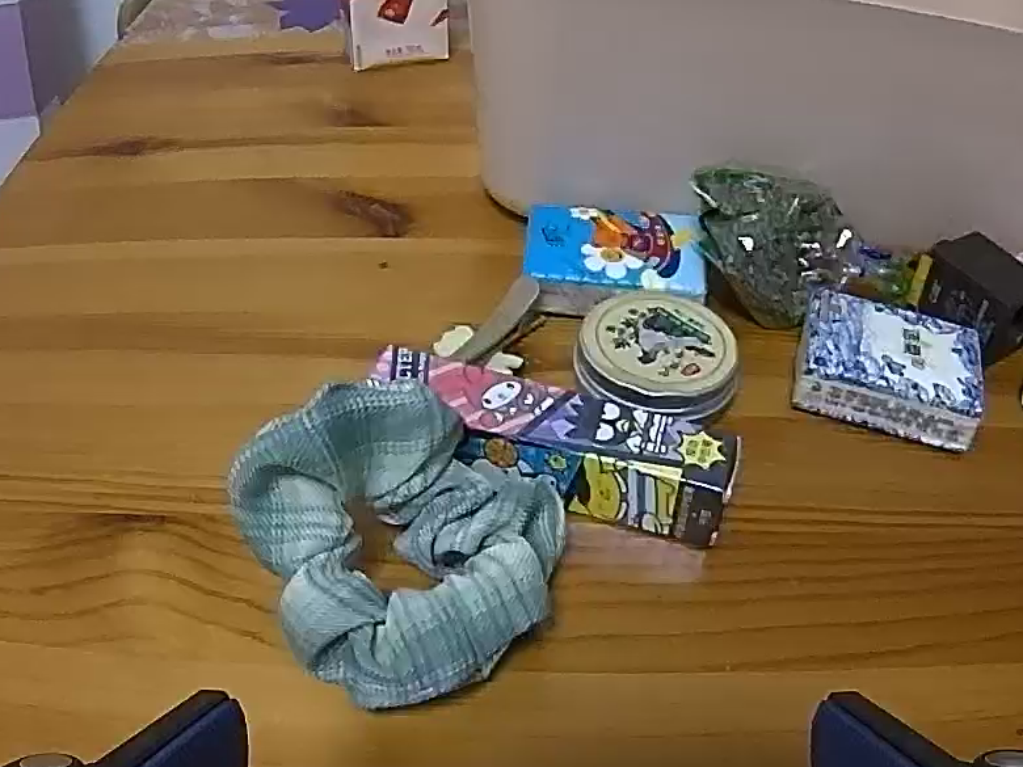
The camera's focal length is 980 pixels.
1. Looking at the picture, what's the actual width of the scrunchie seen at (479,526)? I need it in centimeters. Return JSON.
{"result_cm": 8.0}
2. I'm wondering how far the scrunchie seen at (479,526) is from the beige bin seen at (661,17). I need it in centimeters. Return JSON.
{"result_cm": 18.3}
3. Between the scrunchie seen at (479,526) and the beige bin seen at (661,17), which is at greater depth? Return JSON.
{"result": "beige bin"}
